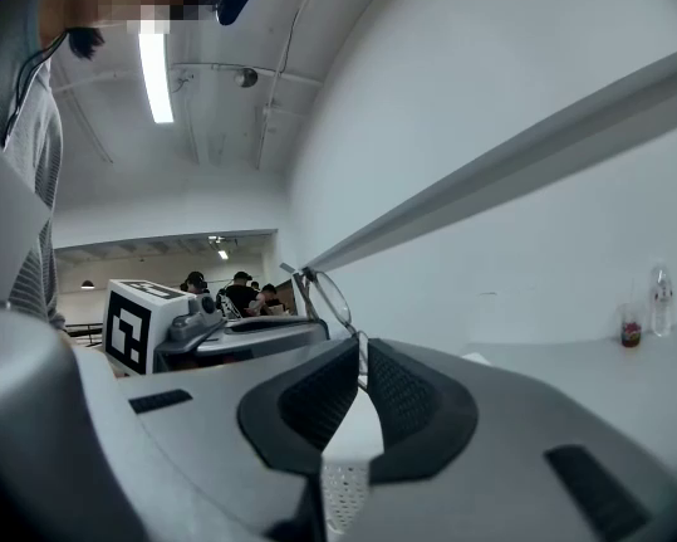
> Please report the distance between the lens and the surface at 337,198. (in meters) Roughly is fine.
approximately 1.57 meters
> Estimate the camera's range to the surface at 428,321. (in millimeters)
approximately 1021 millimeters
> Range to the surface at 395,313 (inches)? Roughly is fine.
approximately 51 inches
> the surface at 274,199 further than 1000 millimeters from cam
yes
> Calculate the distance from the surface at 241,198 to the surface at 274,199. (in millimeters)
approximately 569 millimeters
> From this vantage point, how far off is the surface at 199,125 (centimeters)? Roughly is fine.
approximately 184 centimeters
